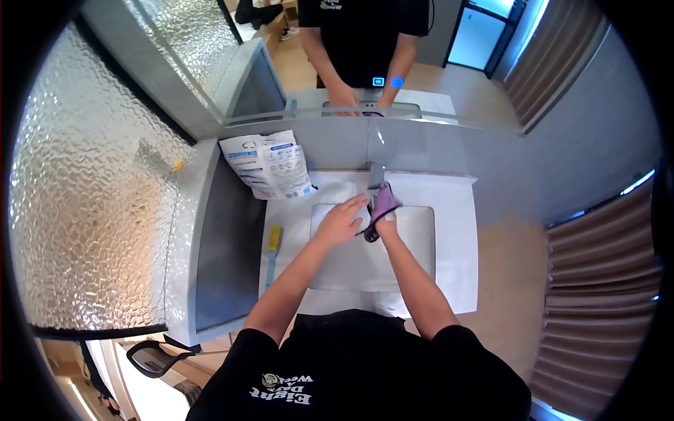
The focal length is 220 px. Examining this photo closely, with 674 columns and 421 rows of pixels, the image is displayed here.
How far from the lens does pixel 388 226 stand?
556mm

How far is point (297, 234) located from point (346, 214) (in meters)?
0.28

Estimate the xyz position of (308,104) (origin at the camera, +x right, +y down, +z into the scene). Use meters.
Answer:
(-0.151, -0.523, 0.959)

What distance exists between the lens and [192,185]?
53.9 centimetres

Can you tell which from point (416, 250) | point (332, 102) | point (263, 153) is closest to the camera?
point (263, 153)

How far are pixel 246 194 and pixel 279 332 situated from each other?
60.3cm

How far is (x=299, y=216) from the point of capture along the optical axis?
0.76m

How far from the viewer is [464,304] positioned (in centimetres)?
61.1

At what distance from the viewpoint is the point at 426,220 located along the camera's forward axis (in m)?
0.74

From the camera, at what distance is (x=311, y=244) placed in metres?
0.47

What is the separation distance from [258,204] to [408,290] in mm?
688

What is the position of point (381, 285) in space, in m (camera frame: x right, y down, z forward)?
(0.154, 0.271, 0.755)

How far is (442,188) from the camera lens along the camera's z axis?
73.1 cm

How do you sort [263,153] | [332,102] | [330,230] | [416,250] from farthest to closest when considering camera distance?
[416,250]
[332,102]
[263,153]
[330,230]

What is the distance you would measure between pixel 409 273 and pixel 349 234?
0.17 meters

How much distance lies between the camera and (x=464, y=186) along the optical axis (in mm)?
731

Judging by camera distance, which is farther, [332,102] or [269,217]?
[269,217]

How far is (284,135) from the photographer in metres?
0.53

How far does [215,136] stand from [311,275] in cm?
48.7

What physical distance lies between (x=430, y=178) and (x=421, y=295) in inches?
18.92

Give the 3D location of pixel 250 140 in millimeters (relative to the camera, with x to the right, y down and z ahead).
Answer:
(-252, -200, 550)

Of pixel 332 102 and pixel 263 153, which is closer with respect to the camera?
pixel 263 153

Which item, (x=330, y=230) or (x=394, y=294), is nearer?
(x=330, y=230)
